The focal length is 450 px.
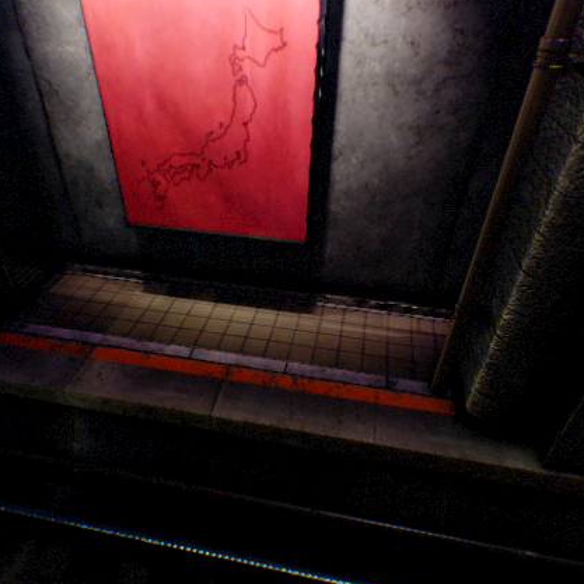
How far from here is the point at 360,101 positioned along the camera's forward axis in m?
5.82

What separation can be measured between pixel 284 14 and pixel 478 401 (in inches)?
186

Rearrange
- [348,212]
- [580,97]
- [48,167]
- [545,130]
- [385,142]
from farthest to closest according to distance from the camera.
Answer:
[48,167], [348,212], [385,142], [545,130], [580,97]

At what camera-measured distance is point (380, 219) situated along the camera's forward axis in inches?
260

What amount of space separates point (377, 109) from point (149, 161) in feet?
9.86

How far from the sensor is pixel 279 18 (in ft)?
16.0

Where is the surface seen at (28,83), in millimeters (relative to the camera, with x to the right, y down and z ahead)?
(-3708, -2896, 6409)

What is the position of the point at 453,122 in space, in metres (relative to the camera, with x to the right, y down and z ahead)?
(1.97, -2.05, 5.79)

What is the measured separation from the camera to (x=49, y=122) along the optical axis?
263 inches

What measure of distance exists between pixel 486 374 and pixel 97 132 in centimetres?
619

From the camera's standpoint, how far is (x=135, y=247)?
764cm

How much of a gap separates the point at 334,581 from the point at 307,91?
541 centimetres

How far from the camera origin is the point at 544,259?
163 inches

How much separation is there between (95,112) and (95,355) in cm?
344

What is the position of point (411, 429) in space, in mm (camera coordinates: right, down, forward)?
(1431, 1680, 5357)

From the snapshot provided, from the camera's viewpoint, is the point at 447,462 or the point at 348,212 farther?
the point at 348,212

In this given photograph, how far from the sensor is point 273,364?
20.3ft

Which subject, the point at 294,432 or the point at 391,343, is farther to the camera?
the point at 391,343

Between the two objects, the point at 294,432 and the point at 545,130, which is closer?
the point at 545,130

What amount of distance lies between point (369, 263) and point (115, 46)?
4360 mm

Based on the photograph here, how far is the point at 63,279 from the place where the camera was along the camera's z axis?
7.76 metres

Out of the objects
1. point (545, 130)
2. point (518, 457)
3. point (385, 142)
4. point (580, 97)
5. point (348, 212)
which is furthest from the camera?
point (348, 212)

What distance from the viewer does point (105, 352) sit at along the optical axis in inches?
247
